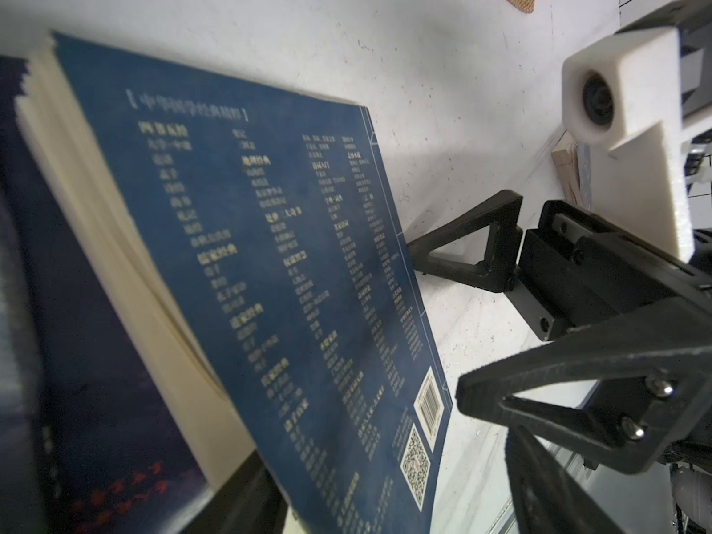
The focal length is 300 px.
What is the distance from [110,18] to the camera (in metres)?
0.114

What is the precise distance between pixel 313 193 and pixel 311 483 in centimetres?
8.8

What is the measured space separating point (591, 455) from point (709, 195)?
25.36 inches

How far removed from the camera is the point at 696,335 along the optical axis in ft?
0.255

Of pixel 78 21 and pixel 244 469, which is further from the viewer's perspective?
pixel 78 21

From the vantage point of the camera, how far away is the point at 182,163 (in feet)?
0.264

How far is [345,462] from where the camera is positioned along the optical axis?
9.7cm

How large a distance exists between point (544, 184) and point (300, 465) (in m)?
0.323

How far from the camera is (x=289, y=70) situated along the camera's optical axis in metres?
0.146

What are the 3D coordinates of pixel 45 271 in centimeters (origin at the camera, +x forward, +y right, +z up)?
(9.6, -8.5, -0.1)

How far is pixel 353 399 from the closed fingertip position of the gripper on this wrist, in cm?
2.0

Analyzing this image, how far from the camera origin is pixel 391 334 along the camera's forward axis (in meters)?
0.140

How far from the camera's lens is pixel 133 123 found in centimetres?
7.4

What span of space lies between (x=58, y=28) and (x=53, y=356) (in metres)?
0.094

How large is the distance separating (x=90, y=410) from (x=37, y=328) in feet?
0.086

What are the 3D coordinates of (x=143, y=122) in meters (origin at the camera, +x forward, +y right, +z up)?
(0.076, -0.048, 0.031)

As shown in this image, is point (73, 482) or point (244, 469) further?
point (73, 482)

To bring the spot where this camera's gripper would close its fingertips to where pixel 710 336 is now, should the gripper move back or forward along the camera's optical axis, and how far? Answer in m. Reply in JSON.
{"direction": "back", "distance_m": 0.018}

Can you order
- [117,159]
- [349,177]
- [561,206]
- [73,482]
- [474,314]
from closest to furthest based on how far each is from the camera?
[117,159] → [73,482] → [349,177] → [561,206] → [474,314]

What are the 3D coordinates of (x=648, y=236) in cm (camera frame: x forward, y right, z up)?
(11.6, 12.8, 1.3)

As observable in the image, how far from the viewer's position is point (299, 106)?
4.86 inches

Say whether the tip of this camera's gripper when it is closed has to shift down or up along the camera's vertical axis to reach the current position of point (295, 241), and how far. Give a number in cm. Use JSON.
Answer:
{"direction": "up", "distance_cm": 5.9}

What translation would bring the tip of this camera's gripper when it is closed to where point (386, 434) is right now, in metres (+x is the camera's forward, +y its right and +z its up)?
(0.024, 0.000, -0.012)

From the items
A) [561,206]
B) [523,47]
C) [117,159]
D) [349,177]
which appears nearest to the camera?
[117,159]

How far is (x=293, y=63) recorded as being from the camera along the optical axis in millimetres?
147

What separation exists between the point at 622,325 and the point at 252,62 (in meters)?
0.173

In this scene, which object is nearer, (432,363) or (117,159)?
(117,159)
